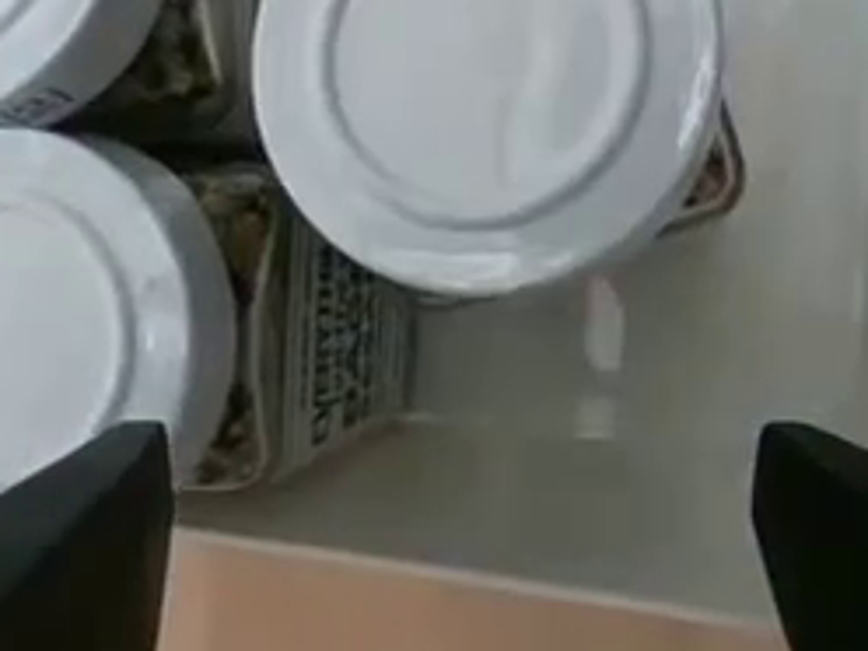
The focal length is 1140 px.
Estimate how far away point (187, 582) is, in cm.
23.3
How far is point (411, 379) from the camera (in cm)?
21.2
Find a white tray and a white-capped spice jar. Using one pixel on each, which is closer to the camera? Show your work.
White tray: pixel (554, 484), depth: about 21.2 cm
White-capped spice jar: pixel (495, 12), depth: about 10.2 cm
Compare the depths: 10.2 < 21.2
Closer: white-capped spice jar
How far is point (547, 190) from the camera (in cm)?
10.2
